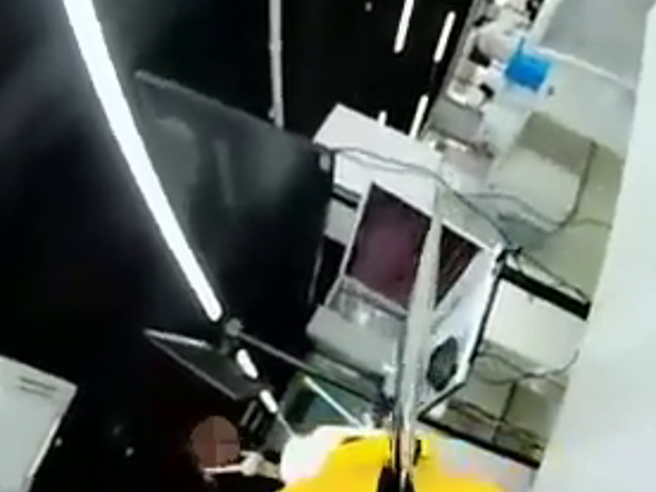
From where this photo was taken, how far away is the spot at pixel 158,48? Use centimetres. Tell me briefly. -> The spot at pixel 158,48 has a depth from the camera of 264.8 cm.
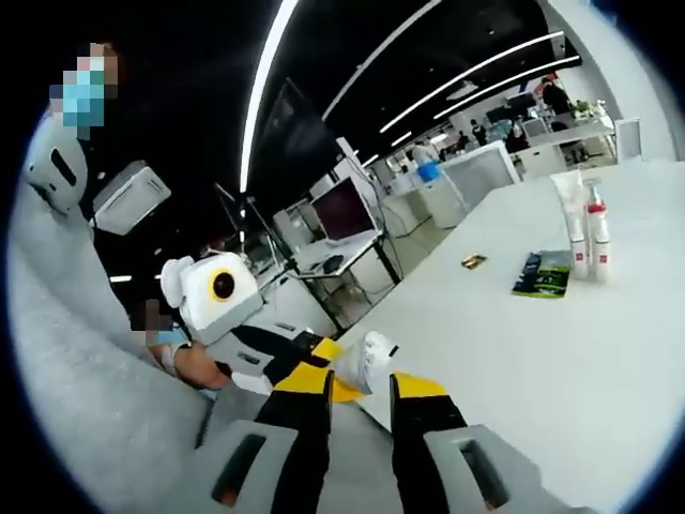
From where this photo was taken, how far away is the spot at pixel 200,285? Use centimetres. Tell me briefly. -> The spot at pixel 200,285 has a depth from the camera of 14.8 cm.
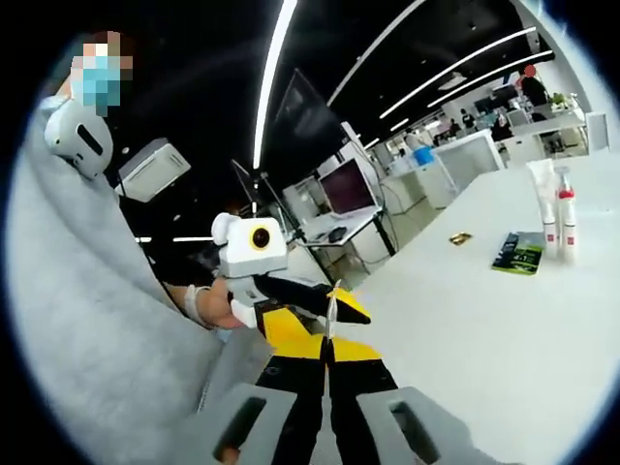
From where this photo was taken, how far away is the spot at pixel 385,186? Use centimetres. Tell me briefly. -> The spot at pixel 385,186 has a depth from the camera of 366.7 cm.
